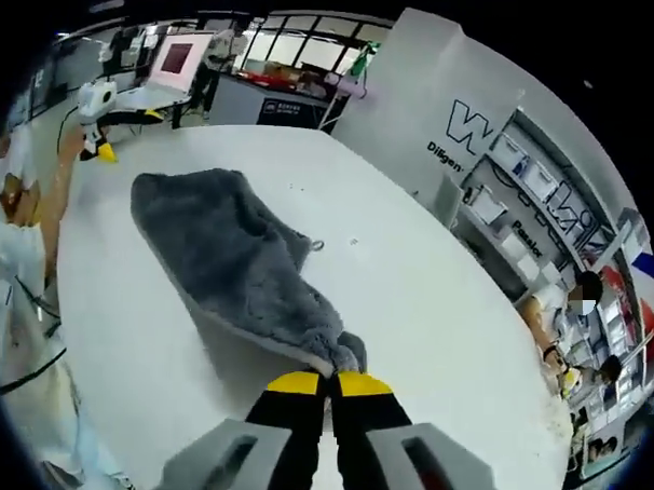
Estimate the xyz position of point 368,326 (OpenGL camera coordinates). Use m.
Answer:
(0.072, -0.140, -0.369)

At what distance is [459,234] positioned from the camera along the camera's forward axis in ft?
7.259

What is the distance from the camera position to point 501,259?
1946mm

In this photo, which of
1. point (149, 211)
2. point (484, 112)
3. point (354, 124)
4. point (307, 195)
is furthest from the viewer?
point (354, 124)

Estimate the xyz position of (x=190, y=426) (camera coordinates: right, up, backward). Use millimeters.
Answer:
(-156, -200, -157)

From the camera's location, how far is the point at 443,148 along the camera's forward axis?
7.008 feet

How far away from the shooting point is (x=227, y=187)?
1.402 feet

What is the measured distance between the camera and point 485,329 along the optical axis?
516mm

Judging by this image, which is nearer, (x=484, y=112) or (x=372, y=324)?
(x=372, y=324)

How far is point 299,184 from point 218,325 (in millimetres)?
453

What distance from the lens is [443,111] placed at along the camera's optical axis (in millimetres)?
1963

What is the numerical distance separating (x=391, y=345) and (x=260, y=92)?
236.4cm

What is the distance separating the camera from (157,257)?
0.288 m

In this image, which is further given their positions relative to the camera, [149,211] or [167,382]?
[149,211]

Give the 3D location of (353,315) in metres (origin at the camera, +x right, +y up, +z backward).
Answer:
(0.045, -0.121, -0.373)

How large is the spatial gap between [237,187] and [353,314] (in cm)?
33.5

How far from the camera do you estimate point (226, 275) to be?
306mm

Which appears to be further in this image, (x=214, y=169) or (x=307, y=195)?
(x=307, y=195)

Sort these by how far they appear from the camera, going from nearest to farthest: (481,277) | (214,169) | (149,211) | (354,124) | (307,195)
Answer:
(149,211), (214,169), (307,195), (481,277), (354,124)

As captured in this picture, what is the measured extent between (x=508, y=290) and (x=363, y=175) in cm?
234.0

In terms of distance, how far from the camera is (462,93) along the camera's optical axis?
173.4cm

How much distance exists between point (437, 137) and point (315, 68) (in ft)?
7.793

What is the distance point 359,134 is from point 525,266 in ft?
7.690
